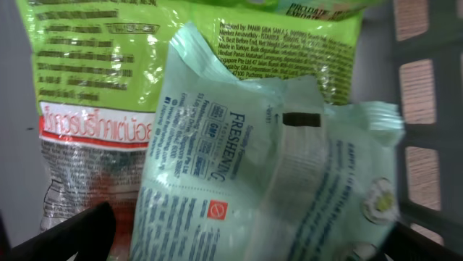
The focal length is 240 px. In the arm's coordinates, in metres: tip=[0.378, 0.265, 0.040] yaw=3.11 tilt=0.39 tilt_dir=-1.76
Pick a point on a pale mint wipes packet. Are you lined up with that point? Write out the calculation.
Pale mint wipes packet: at (259, 191)
Where the gripper would land: (229, 214)
Gap right in the image ≈ 0.006 m
Gap up in the image ≈ 0.018 m
Image right, in the arm's axes = (cos(yaw), sin(yaw)) = (cos(3.11), sin(3.11)) = (-1.000, 0.032)
Image up, in the arm's axes = (-sin(yaw), cos(yaw)) = (-0.032, -1.000)
Move = gap right × image right + gap up × image up = 0.006 × (-1.000, 0.032) + 0.018 × (-0.032, -1.000) = (-0.007, -0.018) m
Target = tip + move = (0.378, 0.265) + (-0.007, -0.018) = (0.371, 0.247) m
Distance to move = √((-0.007)² + (-0.018)²) = 0.019 m
Lined up (within 0.02 m)? 0.019 < 0.02, so yes
